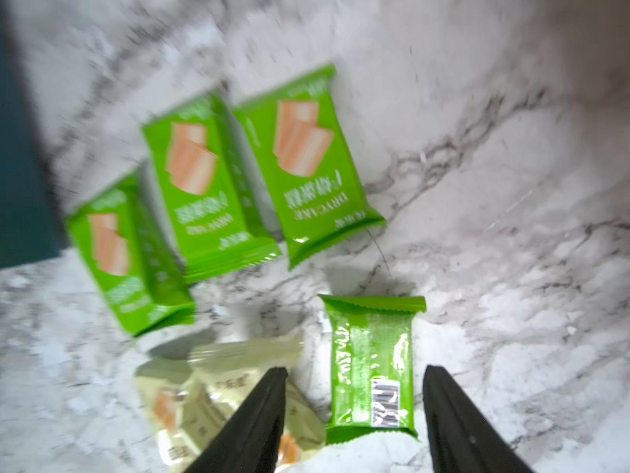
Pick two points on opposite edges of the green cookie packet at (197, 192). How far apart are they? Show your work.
Actual size ≈ 4.3 cm
Edge pixels: (165, 204), (244, 175)
Size in pixels = √((244 − 165)² + (204 − 175)²) = 84 px
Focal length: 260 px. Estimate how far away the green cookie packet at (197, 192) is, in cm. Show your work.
Distance from the camera = focal length × actual size / size in pixels = 260 × 4.3 / 84 = 13.3 cm
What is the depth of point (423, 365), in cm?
14.9
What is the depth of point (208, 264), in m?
0.140
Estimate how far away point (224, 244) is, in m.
0.133
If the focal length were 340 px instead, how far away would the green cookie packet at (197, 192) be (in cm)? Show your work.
Distance from the camera = focal length × actual size / size in pixels = 340 × 4.3 / 84 = 17.4 cm
